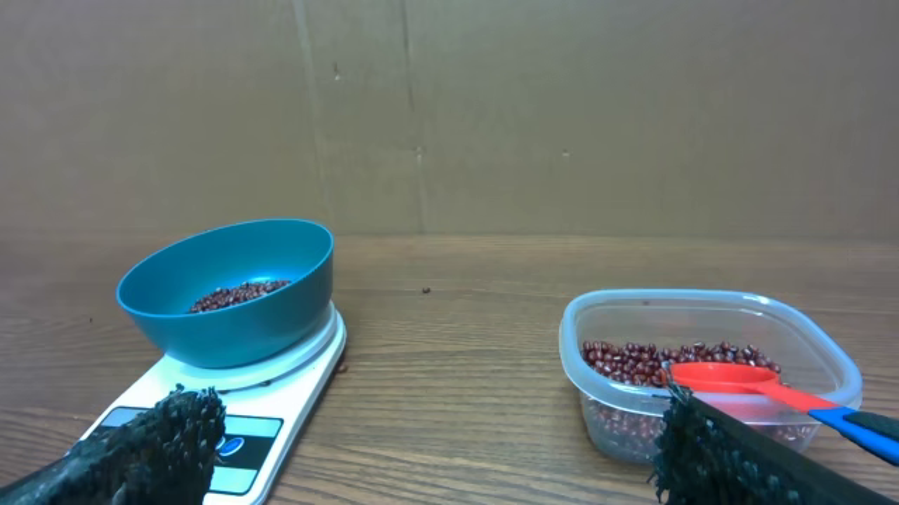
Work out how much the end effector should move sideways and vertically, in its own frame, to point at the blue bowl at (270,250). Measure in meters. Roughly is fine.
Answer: The gripper should go 0.18m left and 0.12m down.
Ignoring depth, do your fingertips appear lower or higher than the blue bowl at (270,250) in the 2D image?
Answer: In the 2D image, the fingertips appear lower than the blue bowl at (270,250).
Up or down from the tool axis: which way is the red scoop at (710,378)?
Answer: It's down in the gripper's frame.
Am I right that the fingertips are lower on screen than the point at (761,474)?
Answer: No.
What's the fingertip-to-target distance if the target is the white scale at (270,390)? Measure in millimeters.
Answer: Estimated at 290mm.
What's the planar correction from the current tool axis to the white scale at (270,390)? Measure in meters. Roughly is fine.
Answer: Shift 0.13m left and 0.17m down.
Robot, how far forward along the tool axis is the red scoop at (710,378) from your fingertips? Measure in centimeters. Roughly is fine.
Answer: 14cm forward.
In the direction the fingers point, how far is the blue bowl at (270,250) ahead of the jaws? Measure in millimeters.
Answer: The blue bowl at (270,250): 338mm.
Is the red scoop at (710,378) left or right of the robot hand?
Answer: Should be right.
